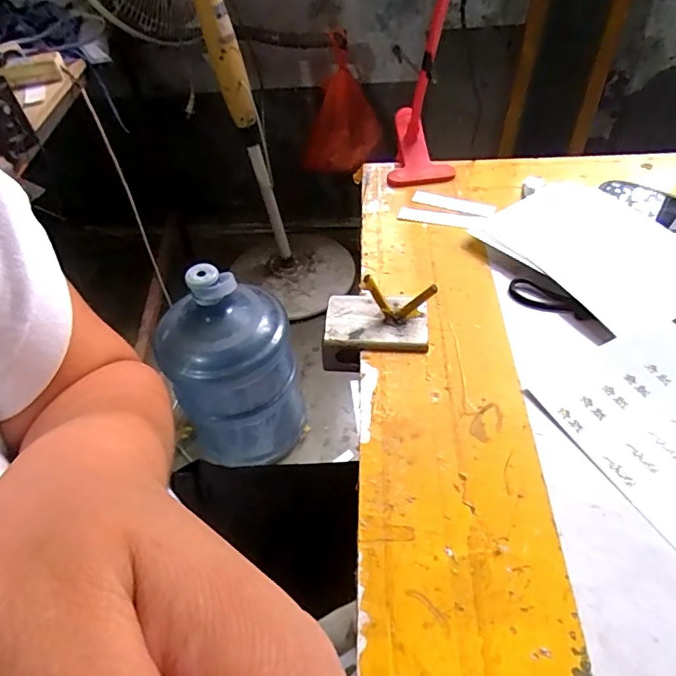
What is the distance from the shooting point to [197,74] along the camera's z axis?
134.5 cm

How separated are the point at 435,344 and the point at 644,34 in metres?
1.394

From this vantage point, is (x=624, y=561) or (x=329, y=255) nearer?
(x=624, y=561)

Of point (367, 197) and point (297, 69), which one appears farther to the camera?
point (297, 69)

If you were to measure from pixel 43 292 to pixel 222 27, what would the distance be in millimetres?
1042

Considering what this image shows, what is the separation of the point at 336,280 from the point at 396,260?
1023 millimetres

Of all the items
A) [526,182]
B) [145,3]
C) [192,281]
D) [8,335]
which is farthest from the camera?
[145,3]

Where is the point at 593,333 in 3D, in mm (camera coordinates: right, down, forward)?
(192, -3, 378)

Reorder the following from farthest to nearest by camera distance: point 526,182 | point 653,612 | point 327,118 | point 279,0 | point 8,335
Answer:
1. point 327,118
2. point 279,0
3. point 526,182
4. point 653,612
5. point 8,335

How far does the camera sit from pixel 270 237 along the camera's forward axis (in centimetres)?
160.7

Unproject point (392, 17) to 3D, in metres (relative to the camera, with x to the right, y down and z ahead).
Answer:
(0.143, -0.841, 1.319)

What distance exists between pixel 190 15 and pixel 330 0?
0.430 metres

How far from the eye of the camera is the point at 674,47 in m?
1.267

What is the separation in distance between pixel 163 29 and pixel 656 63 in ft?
4.112

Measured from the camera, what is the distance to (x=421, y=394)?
14.01 inches

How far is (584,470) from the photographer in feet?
1.009

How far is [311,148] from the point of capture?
4.847 ft

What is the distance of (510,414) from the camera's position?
0.339 metres

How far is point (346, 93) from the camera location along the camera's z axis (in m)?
1.372

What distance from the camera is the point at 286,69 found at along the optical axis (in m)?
1.394

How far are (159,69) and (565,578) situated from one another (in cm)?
152.7

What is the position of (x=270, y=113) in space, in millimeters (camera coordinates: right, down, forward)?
(-199, -660, 1480)

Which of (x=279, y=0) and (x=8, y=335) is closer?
(x=8, y=335)
